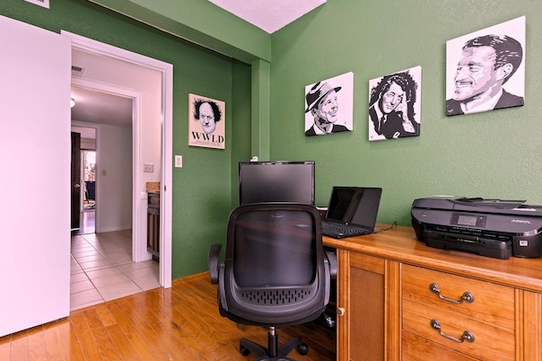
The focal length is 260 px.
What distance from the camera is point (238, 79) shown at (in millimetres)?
3081

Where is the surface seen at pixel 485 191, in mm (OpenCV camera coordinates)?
(1154, 60, 1406)

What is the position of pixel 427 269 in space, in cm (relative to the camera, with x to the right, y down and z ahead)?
(62, 35, 104)

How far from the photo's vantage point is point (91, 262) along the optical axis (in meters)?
3.44

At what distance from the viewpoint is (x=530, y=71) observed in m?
1.28

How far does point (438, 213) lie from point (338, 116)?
111cm

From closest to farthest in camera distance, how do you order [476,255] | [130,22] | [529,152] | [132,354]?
[476,255] < [529,152] < [132,354] < [130,22]

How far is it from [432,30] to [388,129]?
62 centimetres

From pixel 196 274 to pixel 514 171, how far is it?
2809mm

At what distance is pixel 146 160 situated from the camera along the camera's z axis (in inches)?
149

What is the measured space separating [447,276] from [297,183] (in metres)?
1.17

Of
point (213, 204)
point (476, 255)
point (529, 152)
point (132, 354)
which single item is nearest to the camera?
point (476, 255)

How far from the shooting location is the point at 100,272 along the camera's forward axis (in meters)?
3.08

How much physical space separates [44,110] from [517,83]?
2938mm

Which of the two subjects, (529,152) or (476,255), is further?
(529,152)

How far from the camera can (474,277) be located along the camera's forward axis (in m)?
0.92

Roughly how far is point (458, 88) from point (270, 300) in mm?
1536

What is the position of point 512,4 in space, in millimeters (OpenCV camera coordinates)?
(1233, -899, 1337)

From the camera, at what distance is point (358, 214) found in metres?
1.61

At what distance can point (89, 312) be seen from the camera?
2149 millimetres

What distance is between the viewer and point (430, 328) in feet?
3.41

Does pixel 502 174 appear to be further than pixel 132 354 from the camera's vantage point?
No

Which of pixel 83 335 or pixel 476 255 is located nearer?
pixel 476 255
